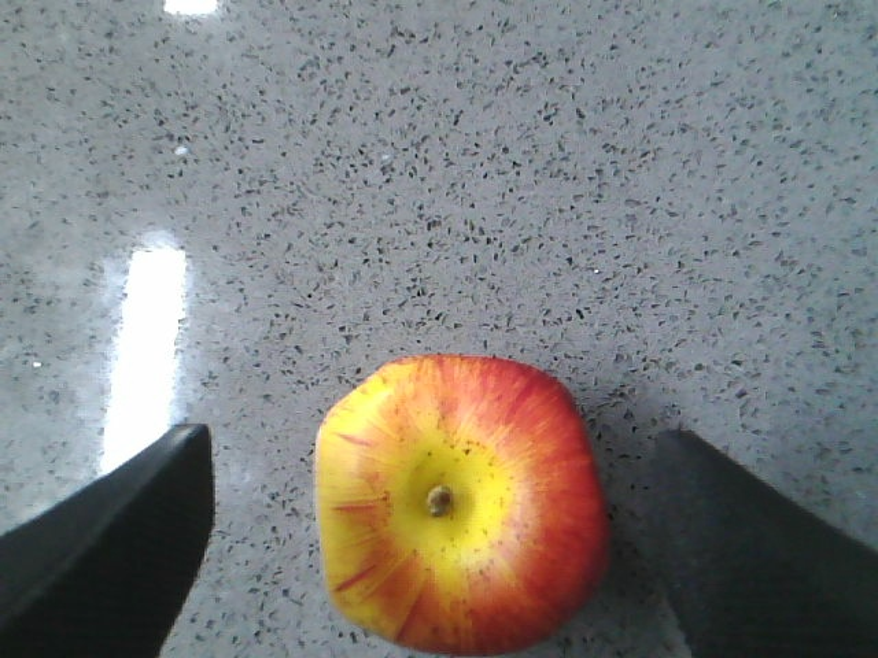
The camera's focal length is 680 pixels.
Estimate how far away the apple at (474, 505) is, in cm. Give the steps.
True size ≈ 5.5 cm
Opposite edges: (317, 505), (604, 505)
Size in the image = 604 − 317 = 287 px
Distance from the camera = focal length × true size ÷ size in the image = 680 × 5.5 ÷ 287 = 13.0 cm
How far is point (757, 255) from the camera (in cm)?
19.5
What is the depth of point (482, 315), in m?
0.197
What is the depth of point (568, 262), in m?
0.199
